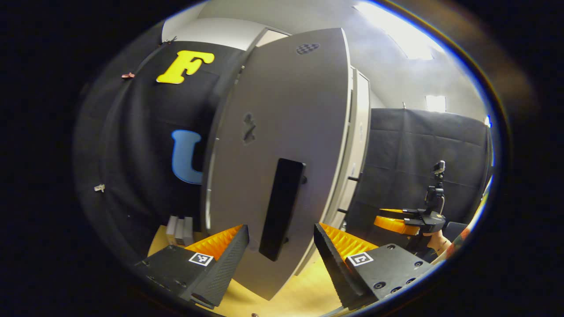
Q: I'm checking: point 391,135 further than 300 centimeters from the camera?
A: Nope.
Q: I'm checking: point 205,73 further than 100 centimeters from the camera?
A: Nope.
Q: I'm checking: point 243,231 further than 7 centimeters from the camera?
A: Yep.
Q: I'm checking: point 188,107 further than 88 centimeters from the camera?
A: Nope.
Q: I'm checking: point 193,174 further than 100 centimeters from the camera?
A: Nope.
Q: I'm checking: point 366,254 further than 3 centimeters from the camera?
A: Yep.
